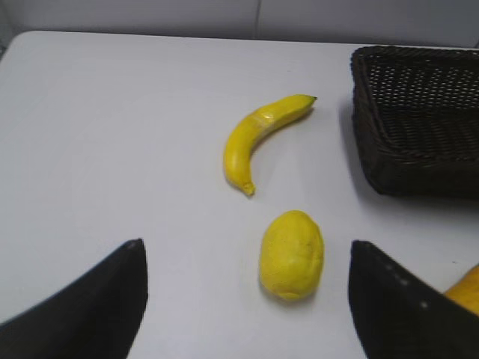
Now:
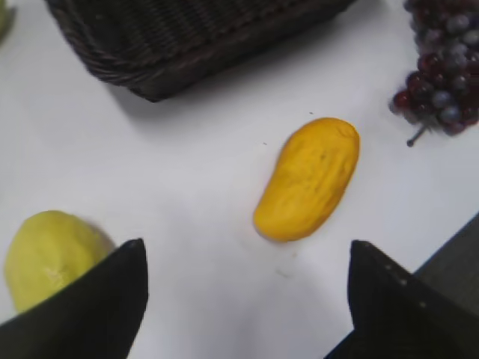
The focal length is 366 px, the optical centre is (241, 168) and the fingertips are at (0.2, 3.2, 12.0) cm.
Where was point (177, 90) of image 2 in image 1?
[401, 192]
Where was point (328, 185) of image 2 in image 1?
out of view
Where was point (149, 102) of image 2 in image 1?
[376, 193]
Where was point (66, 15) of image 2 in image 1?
[372, 114]
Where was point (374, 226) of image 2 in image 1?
out of view
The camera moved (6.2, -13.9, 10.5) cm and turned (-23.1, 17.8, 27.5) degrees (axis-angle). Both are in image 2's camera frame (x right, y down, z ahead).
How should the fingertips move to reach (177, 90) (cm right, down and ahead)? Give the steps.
In image 1: (401, 192)
Lens distortion: small
With the camera's turn undone = (401, 192) rotated by (23.1, -17.8, -27.5) degrees = (246, -4)
Parallax in y = -4 - 90 = -94 px
Pixels from centre = -4 - 168 = -172 px
Depth = (focal length × move down - pixels from centre × move ahead) / parallax = (366 × (-13.9) - (-172) × 10.5) / (-94) = (-5087.4 - (-1806)) / (-94) = -3281.4 / (-94) = 34.9 cm
Right of the camera = (x - centre x) × depth / focal length = (177 - 241) × 34.9 / 366 = -6.1 cm
Down from the camera = (y - centre y) × depth / focal length = (90 - 168) × 34.9 / 366 = -7.4 cm
From the fingertips = (right, down, depth) - fingertips = (-6.1, -7.4, 34.9) - (0.2, 3.2, 12.0) = (-6.3, -10.6, 22.9) cm
If I closed now, would that point be between the fingertips? no
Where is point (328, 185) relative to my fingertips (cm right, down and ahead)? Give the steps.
In image 1: out of view, so can't triangulate
Depth ≈ 29.5 cm
Right of the camera = (x - centre x) × depth / focal length = (328 - 241) × 29.5 / 366 = 7.0 cm
Down from the camera = (y - centre y) × depth / focal length = (185 - 168) × 29.5 / 366 = 1.4 cm
From the fingertips = (right, down, depth) - fingertips = (7.0, 1.4, 29.5) - (0.2, 3.2, 12.0) = (6.8, -1.8, 17.5) cm
If I closed now, would that point be between the fingertips? no
